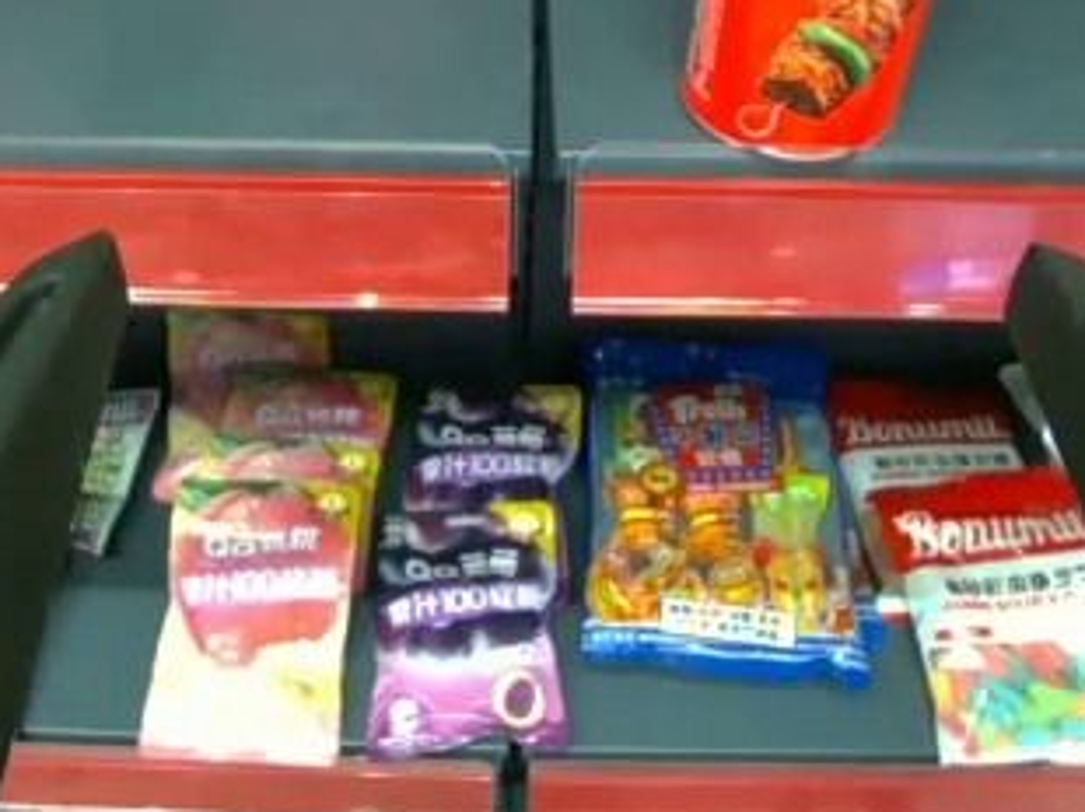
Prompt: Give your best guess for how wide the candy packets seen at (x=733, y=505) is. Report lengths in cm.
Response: 15.1

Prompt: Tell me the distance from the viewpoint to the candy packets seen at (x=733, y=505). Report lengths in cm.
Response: 68.9

